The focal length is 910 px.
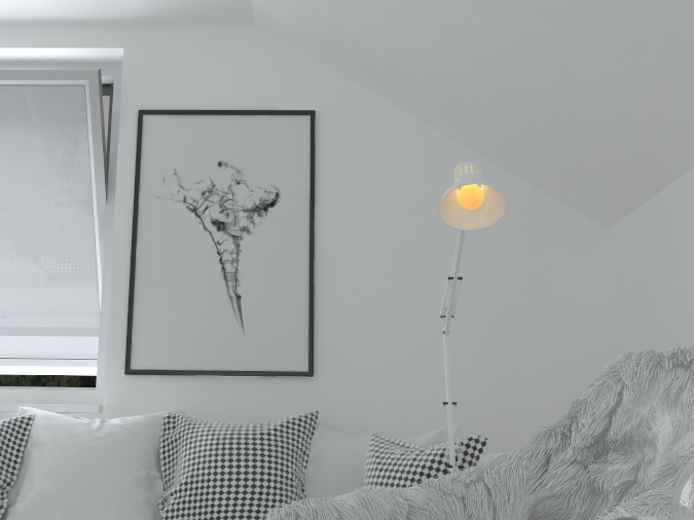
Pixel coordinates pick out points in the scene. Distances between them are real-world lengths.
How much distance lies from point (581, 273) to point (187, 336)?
154cm

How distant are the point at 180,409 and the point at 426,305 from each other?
1.02m

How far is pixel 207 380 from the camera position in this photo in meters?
3.46

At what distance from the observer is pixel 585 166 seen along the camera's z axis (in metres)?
3.25

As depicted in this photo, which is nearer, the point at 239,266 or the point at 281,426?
the point at 281,426

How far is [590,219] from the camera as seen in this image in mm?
3646

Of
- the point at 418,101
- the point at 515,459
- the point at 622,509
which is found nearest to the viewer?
the point at 622,509

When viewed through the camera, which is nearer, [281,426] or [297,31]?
[281,426]

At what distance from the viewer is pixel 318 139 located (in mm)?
3671

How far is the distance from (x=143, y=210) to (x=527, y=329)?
5.14 ft

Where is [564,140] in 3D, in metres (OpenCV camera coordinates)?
(0.74, -0.41, 3.15)

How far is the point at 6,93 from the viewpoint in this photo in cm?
359

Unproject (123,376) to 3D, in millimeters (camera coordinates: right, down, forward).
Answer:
(-854, 447, 3450)

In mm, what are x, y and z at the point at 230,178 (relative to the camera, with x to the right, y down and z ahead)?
(-464, -327, 3614)

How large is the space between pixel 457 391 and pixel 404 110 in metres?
1.13

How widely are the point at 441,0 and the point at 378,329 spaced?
131 cm

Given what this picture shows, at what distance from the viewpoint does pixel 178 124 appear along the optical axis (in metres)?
3.65

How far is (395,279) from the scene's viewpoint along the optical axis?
11.7ft

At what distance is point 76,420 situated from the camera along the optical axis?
10.00ft

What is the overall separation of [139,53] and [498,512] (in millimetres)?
2610

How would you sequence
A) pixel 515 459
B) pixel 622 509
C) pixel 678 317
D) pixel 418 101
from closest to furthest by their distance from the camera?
pixel 622 509
pixel 515 459
pixel 678 317
pixel 418 101

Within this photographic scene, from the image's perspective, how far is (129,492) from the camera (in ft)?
9.28

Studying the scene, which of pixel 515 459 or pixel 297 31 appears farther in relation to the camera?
pixel 297 31
